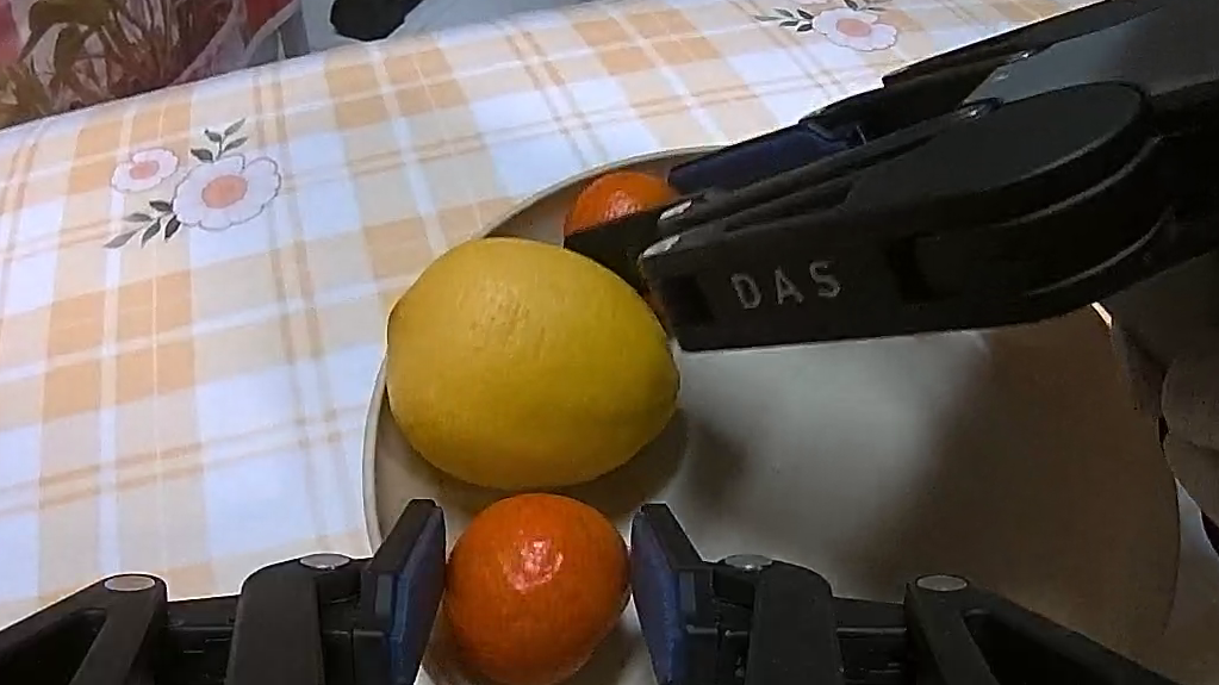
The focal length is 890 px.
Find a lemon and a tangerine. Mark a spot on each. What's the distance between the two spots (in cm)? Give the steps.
Lemon: at (528, 368), depth ≈ 17.9 cm
Tangerine: at (535, 573), depth ≈ 14.5 cm
Gap across the image ≈ 3.2 cm
Depth gap = 17.9 − 14.5 = 3.4 cm
Straight-line distance = √(gap across the image² + depth gap²) = √(3.2² + 3.4²) = 4.7 cm
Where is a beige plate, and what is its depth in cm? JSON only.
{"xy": [999, 460], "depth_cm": 20.9}
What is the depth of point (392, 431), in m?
0.199
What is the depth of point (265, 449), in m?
0.224
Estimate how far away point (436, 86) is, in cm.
33.3
